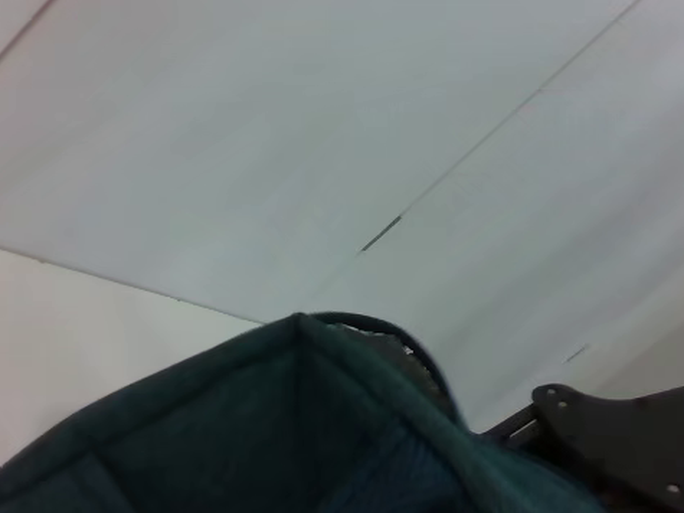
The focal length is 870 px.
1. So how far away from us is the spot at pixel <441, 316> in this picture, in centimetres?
91 cm
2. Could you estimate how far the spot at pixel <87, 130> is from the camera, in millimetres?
457 mm
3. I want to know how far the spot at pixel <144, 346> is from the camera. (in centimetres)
55 cm
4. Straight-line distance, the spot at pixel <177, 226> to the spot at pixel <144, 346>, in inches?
3 in
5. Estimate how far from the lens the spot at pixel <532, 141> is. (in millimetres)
724 mm
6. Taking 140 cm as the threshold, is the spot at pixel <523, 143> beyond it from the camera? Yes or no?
no
